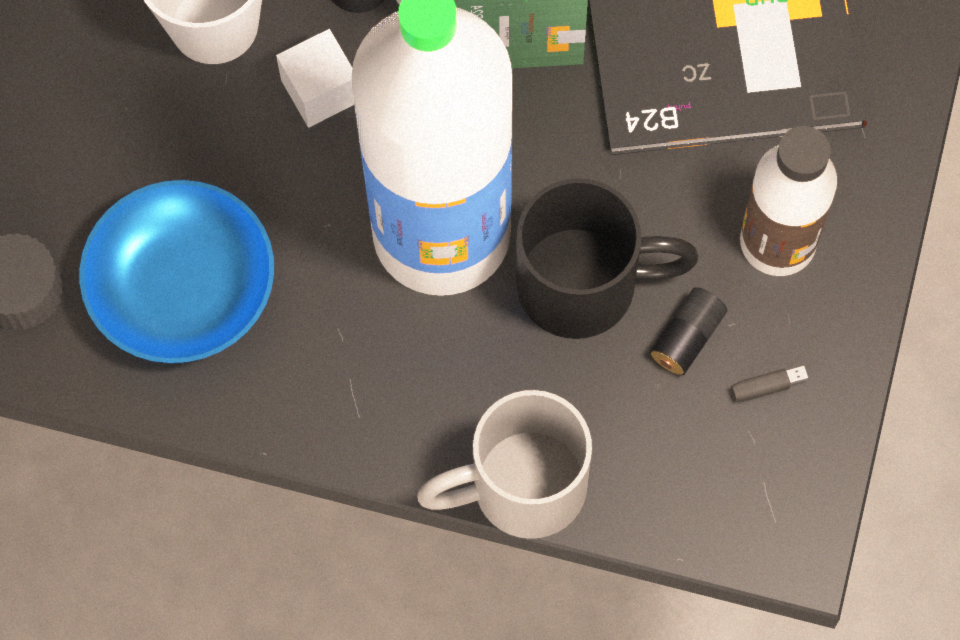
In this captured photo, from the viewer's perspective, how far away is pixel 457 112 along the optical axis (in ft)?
4.396

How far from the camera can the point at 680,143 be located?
1.604m

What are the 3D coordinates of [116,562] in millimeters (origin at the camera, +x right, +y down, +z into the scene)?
(-329, 220, 2261)

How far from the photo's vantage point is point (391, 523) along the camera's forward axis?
227.1 cm

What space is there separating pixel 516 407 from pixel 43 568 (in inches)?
35.29

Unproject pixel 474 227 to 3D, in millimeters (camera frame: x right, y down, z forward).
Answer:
(-3, -55, 1478)

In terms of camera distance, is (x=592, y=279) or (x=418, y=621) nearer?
(x=592, y=279)

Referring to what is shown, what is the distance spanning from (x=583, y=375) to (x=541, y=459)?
62 millimetres

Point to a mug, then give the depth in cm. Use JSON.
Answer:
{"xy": [586, 254], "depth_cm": 157.7}

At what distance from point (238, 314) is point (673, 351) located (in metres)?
0.272

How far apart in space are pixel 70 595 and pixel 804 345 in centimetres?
92.7

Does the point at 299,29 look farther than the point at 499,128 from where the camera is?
Yes

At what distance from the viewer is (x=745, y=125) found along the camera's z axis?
5.239 feet

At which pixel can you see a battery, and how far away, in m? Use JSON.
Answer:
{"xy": [688, 331], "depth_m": 1.537}

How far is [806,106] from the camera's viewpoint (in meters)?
1.601

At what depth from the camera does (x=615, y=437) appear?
1542 mm

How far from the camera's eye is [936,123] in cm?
160.9

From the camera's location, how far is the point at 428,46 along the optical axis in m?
1.298
